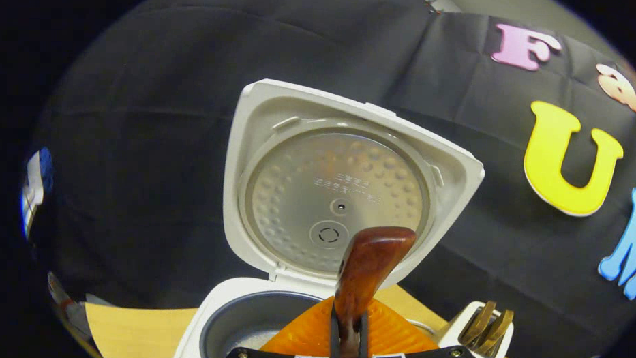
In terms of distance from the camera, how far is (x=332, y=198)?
202mm

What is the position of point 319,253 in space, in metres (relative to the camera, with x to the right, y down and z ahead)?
(0.000, 0.093, 0.231)

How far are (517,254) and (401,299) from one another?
0.356 m

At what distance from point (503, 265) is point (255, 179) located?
0.639 meters

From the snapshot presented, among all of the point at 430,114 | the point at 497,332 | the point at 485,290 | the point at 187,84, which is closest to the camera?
the point at 497,332

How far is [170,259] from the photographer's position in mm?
651

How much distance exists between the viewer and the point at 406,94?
27.29 inches

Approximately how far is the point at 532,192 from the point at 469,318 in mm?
427

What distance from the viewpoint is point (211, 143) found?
2.082 ft

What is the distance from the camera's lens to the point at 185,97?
1.805 ft

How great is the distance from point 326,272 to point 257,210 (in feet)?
0.382

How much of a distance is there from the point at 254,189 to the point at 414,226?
0.164 m

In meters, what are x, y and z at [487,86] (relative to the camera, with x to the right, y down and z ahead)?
(0.510, -0.359, 0.479)

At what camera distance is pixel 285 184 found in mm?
200

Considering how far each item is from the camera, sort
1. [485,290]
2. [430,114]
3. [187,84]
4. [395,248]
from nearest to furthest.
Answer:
[395,248] < [485,290] < [187,84] < [430,114]

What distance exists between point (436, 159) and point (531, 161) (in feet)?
1.668

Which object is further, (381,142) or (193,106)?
(193,106)

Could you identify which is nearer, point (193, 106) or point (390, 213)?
point (390, 213)

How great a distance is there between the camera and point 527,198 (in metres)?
0.376

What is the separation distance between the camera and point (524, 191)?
38.5cm

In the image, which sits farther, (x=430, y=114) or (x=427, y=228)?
(x=430, y=114)

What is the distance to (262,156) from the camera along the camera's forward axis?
185mm

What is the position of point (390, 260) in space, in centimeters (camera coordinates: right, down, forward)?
(2.9, 3.7, 8.0)
